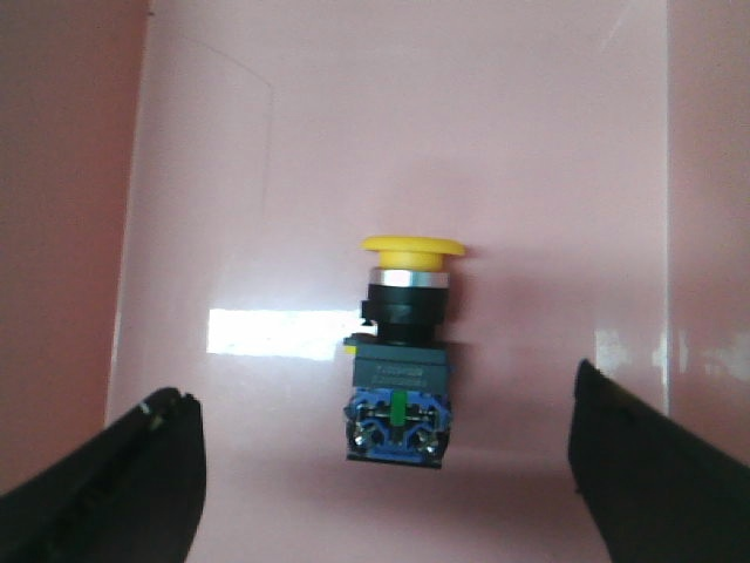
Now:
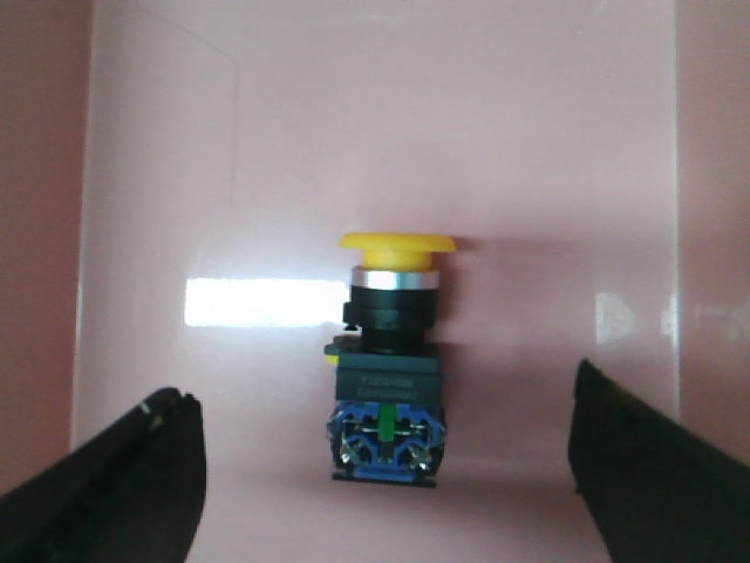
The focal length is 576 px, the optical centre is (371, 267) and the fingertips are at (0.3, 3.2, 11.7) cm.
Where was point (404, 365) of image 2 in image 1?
[415, 356]
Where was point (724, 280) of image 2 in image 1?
[709, 311]
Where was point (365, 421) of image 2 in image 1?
[378, 406]
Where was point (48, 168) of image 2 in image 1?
[98, 178]
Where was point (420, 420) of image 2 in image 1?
[428, 406]
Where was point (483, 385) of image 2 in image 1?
[486, 384]
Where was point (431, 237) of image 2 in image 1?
[443, 241]
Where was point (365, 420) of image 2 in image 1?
[378, 405]
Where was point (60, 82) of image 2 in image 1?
[112, 101]
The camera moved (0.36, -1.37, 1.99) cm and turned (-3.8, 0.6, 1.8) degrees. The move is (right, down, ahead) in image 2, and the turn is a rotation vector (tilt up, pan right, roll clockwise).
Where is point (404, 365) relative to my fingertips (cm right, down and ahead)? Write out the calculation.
In image 1: (415, 356)
Lens distortion: small
Without the rotation = (415, 356) rotated by (3.8, -0.6, -1.8) degrees = (411, 316)
Shift in y = 316 - 365 = -49 px
Pixels from centre = 316 - 267 = 49 px
Depth = (focal length * move down - pixels from centre * move ahead) / shift = (576 * (-1.37) - 49 * 1.99) / (-49) = (-789.12 - 97.51) / (-49) = -886.63 / (-49) = 18.1 cm
Right of the camera = (x - centre x) * depth / focal length = (404 - 371) * 18.1 / 576 = 1.0 cm
Down from the camera = (y - centre y) * depth / focal length = (365 - 267) * 18.1 / 576 = 3.1 cm
From the fingertips = (right, down, depth) - fingertips = (1.0, 3.1, 18.1) - (0.3, 3.2, 11.7) = (0.7, -0.1, 6.4) cm
Between the fingers? no
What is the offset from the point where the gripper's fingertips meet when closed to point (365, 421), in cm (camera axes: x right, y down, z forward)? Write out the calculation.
In image 1: (378, 406)
Lens distortion: small
Without the rotation = (378, 406) rotated by (3.8, -0.6, -1.8) degrees = (376, 366)
Shift in y = 366 - 421 = -55 px
Pixels from centre = 366 - 267 = 99 px
Depth = (focal length * move down - pixels from centre * move ahead) / shift = (576 * (-1.37) - 99 * 1.99) / (-55) = (-789.12 - 197.01) / (-55) = -986.13 / (-55) = 17.9 cm
Right of the camera = (x - centre x) * depth / focal length = (365 - 371) * 17.9 / 576 = -0.2 cm
Down from the camera = (y - centre y) * depth / focal length = (421 - 267) * 17.9 / 576 = 4.8 cm
From the fingertips = (right, down, depth) - fingertips = (-0.2, 4.8, 17.9) - (0.3, 3.2, 11.7) = (-0.5, 1.6, 6.2) cm
Between the fingers? no
